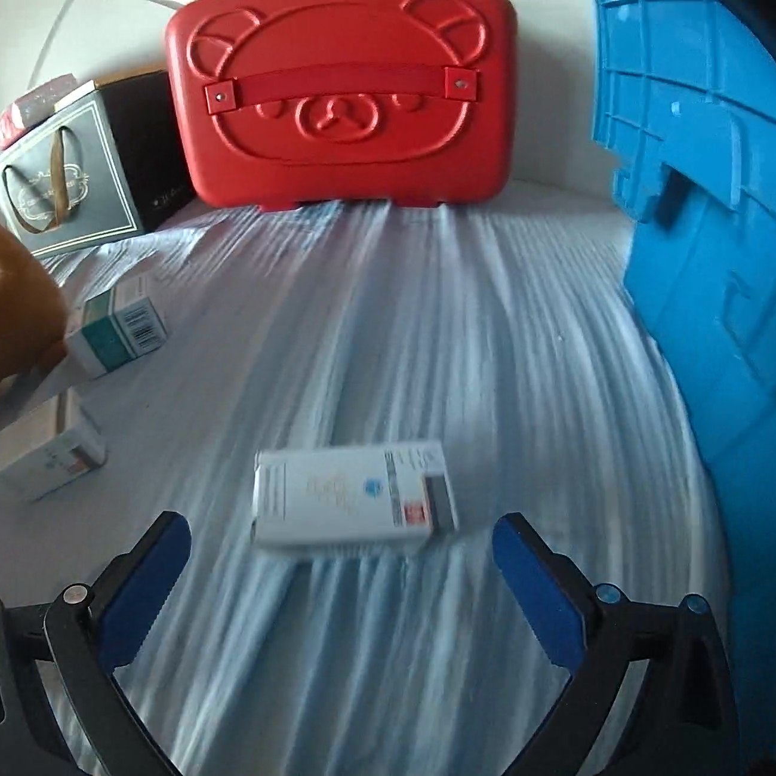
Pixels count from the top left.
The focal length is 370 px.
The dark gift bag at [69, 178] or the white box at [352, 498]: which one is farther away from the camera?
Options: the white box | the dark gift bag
the dark gift bag
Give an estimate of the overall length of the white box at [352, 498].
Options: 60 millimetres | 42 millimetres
60 millimetres
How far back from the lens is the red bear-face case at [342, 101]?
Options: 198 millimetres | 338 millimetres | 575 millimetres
198 millimetres
